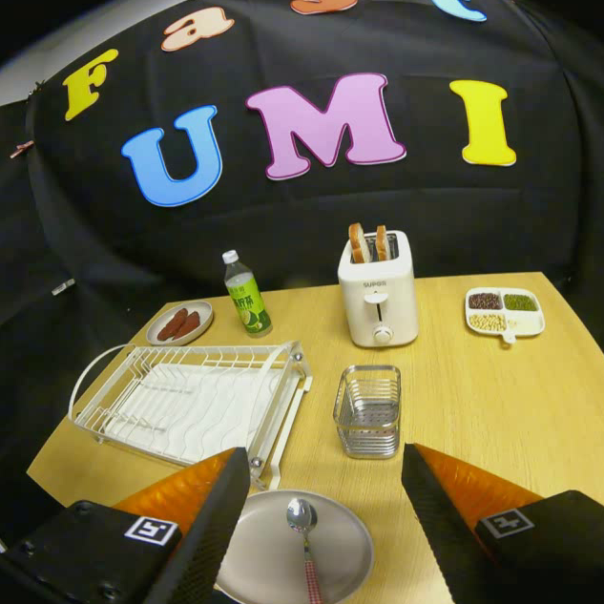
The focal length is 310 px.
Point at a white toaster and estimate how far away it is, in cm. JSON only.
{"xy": [376, 281], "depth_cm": 46.0}
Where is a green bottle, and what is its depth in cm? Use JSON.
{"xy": [239, 280], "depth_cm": 58.9}
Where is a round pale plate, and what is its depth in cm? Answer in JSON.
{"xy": [197, 305], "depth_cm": 84.0}
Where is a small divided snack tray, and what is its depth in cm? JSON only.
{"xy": [503, 313], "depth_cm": 50.9}
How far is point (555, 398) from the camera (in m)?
0.345
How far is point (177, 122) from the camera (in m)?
0.599
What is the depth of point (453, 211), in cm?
70.2
